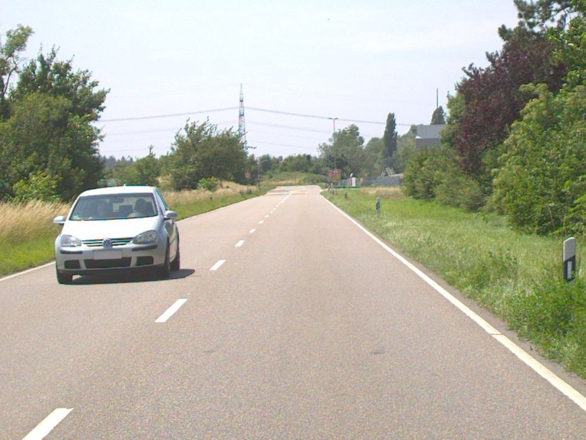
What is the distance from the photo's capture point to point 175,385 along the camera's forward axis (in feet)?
47.0

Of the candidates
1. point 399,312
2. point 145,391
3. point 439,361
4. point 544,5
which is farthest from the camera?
point 544,5

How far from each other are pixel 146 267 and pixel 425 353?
13.5 m

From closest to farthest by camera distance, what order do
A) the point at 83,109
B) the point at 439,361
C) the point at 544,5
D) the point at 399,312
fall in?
1. the point at 439,361
2. the point at 399,312
3. the point at 544,5
4. the point at 83,109

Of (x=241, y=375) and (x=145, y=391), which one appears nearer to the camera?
(x=145, y=391)

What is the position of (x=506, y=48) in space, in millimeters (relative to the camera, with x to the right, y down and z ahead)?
(7740, -6154, 68817)

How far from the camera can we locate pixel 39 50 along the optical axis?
6792cm

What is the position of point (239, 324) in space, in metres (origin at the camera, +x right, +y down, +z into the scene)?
(-0.57, 1.10, 20.40)

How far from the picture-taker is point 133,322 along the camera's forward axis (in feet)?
67.1

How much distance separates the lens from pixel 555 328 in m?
17.4

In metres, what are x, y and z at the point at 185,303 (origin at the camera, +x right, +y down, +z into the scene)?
(-1.33, 1.02, 23.53)

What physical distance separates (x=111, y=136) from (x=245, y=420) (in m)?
59.6

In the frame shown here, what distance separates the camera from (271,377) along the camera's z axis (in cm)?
1492

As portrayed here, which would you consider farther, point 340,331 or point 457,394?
point 340,331

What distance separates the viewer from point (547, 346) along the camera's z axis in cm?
1732

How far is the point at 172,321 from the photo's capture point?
67.3 feet

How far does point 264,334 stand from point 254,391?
5.15 m

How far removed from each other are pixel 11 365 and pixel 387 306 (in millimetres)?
7859

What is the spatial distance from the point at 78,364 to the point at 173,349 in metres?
1.47

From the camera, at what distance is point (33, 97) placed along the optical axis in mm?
68188

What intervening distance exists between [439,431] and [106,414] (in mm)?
2272

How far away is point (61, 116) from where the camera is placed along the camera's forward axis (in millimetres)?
65050
